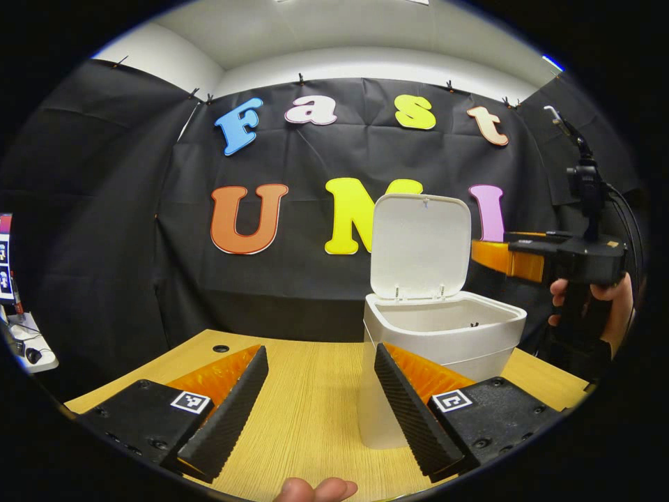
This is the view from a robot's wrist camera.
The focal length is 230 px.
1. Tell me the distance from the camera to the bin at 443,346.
17cm
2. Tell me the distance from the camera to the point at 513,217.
65cm
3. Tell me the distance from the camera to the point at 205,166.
74cm
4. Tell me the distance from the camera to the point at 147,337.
59cm
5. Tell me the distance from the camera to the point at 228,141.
76cm
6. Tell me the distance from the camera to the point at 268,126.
75cm
